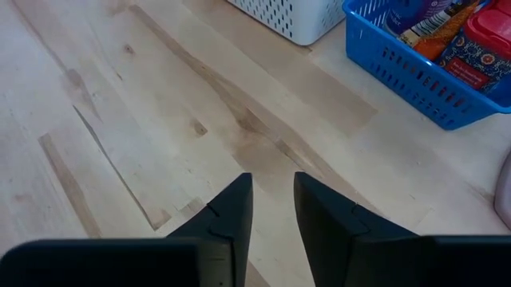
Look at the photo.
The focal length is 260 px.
### What left/right and up/down correction puts the white bin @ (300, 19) dead ahead of the jaws?
3.4 cm to the right, then 7.9 cm up

### With 30 cm more along my pointing direction, would I still be short of the white bin? (yes/no)
no

